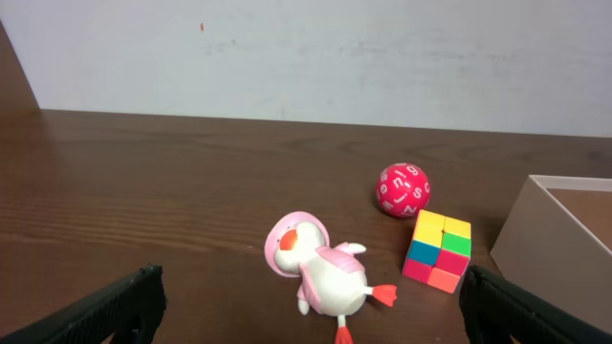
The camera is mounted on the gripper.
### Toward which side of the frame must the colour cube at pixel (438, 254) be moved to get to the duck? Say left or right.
Left

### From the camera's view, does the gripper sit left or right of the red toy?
Left

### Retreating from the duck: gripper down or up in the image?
Up

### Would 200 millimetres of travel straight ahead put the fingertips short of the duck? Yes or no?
No

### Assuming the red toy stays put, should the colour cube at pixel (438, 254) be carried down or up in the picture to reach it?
Up

